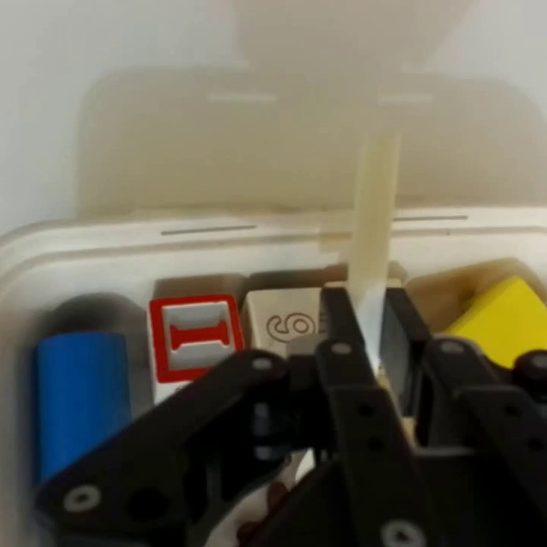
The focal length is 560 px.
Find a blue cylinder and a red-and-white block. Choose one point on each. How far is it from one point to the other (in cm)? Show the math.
Blue cylinder: pixel (81, 358), depth ≈ 17.9 cm
Red-and-white block: pixel (192, 321), depth ≈ 19.1 cm
Offset across the image ≈ 3.6 cm
Depth offset = 19.1 - 17.9 = 1.2 cm
Total distance = √(offset across the image² + depth offset²) = √(3.6² + 1.2²) = 3.8 cm
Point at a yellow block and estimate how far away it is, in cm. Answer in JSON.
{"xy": [510, 324], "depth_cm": 22.2}
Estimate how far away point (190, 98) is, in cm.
25.5
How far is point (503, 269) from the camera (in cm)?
24.6
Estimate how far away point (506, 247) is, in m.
0.236
